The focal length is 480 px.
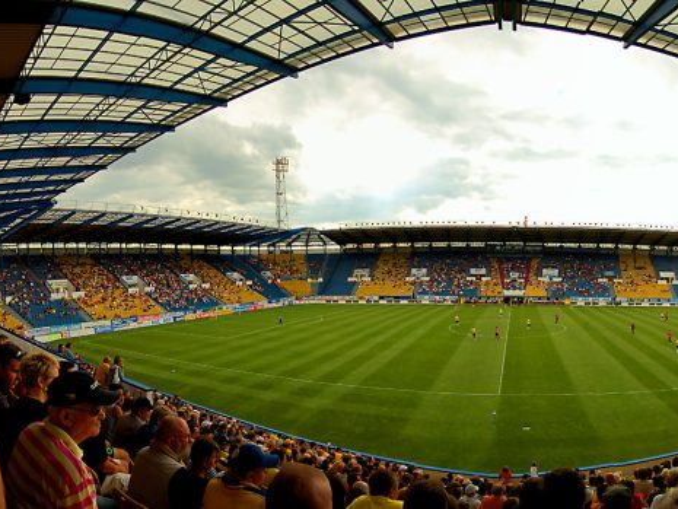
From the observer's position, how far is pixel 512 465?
15.8 m

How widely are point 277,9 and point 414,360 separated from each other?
75.7 feet

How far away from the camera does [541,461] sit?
16033 mm

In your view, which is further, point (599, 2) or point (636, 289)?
point (636, 289)

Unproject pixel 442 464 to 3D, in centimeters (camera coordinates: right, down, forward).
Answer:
(354, 713, 1611)

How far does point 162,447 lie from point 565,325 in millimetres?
45805

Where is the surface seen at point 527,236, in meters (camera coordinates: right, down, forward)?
(30.87, -2.85, 76.93)

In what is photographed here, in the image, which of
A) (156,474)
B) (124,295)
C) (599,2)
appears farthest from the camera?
(124,295)

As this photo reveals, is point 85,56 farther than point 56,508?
Yes

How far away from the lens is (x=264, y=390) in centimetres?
2536

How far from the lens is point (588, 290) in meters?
68.6

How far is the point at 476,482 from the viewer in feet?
40.5

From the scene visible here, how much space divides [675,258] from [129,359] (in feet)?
260

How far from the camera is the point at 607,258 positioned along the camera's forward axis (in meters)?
74.9

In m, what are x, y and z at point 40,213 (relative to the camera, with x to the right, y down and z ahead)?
(-24.60, -3.36, 41.03)

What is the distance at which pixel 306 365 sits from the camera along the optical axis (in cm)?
3034

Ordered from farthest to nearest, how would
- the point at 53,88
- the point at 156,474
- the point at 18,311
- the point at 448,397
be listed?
the point at 18,311, the point at 448,397, the point at 53,88, the point at 156,474

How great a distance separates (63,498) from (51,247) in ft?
224

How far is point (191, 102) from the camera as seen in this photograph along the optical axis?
19077 millimetres

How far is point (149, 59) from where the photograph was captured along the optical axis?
1536 cm

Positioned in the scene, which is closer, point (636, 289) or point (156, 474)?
point (156, 474)

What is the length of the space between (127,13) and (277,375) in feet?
67.6

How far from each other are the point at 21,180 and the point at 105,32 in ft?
60.7
